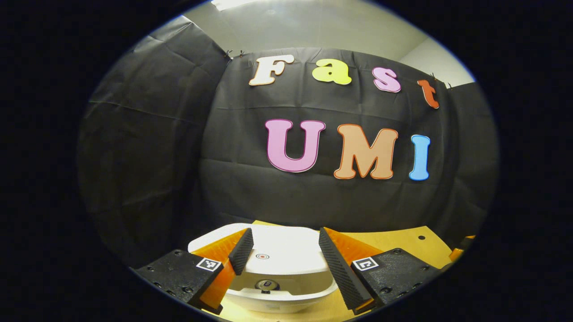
[request] Estimate, in the real 3D scene, the distance from the spot at x=235, y=78 to the spot at x=332, y=189. In inches, please. Return JSON.
[reply] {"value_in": 39.3}
[request] Measure the straight-line distance from the spot at x=291, y=121 to the spot at x=194, y=91. In inches, please. Return JSON.
[reply] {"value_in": 22.5}
[request] Length of the straight line joining the spot at x=251, y=168 and the spot at x=268, y=156? In inches, please. Return JSON.
[reply] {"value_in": 5.0}
[request] what depth is the spot at x=194, y=91 at
In inches, please. Return JSON.
[reply] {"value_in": 21.6}
[request] What's the depth of the spot at x=332, y=189 in this frame? In inches, please. Return JSON.
[reply] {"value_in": 27.2}
